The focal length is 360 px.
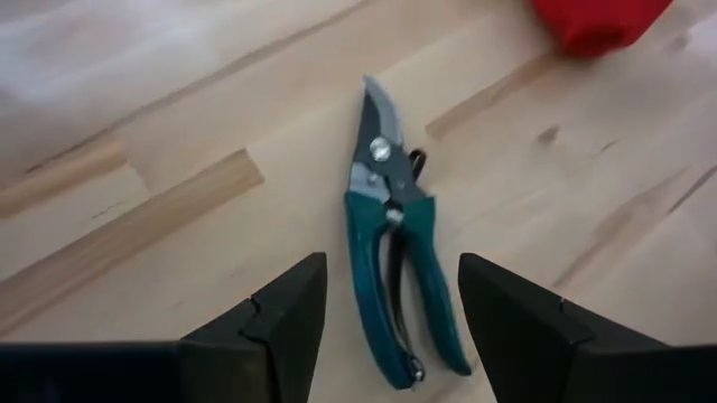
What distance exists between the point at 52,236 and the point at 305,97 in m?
0.146

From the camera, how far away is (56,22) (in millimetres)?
204

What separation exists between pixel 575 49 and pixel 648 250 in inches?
5.35

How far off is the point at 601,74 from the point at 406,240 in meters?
0.189

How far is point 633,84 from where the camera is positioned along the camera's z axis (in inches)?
9.83

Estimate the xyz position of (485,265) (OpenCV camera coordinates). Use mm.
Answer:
(33, 16, 96)

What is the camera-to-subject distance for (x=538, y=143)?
226 mm

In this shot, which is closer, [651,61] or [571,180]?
[571,180]

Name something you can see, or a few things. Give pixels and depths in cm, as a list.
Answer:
- table [169, 133]: 19.6 cm
- pruning shears [394, 252]: 18.9 cm

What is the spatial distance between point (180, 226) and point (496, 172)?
179mm

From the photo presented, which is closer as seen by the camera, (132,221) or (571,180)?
(132,221)

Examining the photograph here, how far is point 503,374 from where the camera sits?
81 mm

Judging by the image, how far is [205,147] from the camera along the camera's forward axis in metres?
0.197

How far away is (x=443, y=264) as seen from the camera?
19.7cm

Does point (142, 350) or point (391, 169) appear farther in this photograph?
point (391, 169)

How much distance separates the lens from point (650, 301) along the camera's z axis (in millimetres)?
208

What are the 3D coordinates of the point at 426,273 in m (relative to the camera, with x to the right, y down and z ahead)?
(0.032, 0.034, 0.182)

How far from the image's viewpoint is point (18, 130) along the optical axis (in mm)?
185
